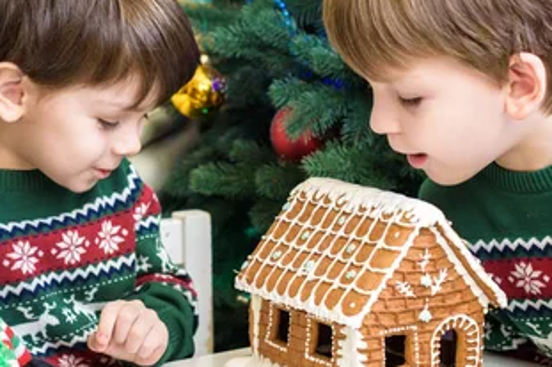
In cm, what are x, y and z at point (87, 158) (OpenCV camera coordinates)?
(-18, -2, 124)

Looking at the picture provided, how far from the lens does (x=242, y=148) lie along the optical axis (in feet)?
6.64

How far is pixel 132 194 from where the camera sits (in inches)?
55.9

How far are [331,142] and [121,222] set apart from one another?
0.49 m

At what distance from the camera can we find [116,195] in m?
1.40

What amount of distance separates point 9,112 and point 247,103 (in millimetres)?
909

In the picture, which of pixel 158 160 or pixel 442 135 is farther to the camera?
pixel 158 160

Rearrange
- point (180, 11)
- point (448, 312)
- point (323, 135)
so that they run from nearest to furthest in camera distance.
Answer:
point (448, 312) < point (180, 11) < point (323, 135)

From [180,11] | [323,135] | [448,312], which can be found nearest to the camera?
[448,312]

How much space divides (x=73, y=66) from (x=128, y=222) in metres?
0.25

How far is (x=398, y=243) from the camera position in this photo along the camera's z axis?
102 centimetres

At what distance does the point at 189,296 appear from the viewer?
1408 millimetres

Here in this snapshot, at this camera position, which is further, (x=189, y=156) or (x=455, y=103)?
(x=189, y=156)

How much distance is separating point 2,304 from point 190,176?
2.47 feet

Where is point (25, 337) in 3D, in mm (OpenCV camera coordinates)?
(-255, 157, 1311)

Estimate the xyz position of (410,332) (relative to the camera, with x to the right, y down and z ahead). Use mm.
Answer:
(109, 120, 1053)

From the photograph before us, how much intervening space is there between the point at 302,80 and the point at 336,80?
0.07m

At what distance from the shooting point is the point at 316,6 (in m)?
1.93

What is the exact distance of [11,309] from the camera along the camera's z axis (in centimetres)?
130

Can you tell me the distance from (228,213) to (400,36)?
3.57 feet

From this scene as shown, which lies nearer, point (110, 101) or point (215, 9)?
point (110, 101)

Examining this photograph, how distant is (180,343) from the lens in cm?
136

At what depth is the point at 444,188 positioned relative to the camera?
4.33ft
